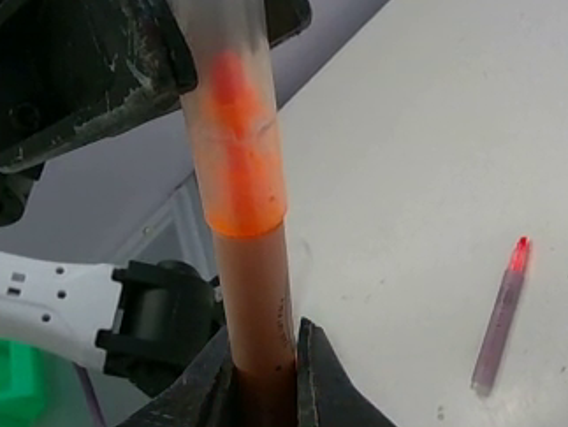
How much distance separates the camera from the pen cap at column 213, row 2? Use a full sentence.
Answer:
The pen cap at column 213, row 2 sits 8.0 centimetres from the camera.
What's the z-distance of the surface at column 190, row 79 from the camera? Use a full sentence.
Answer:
The surface at column 190, row 79 lies at roughly 8.4 centimetres from the camera.
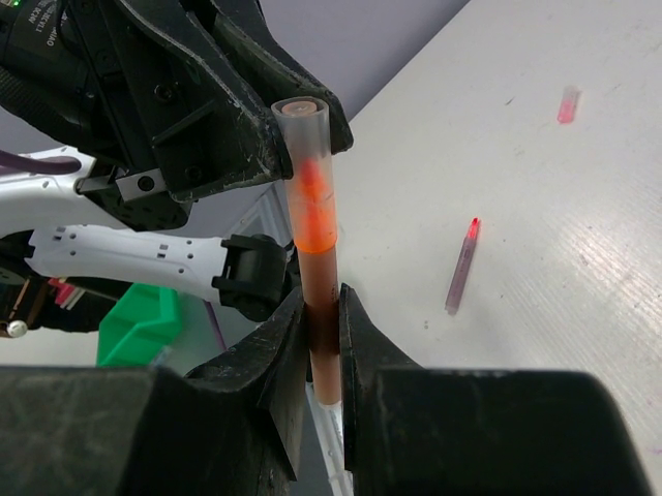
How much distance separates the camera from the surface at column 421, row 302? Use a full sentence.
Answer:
The surface at column 421, row 302 sits 44.6 centimetres from the camera.
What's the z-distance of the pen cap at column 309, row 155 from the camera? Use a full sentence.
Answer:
The pen cap at column 309, row 155 lies at roughly 9.3 centimetres from the camera.
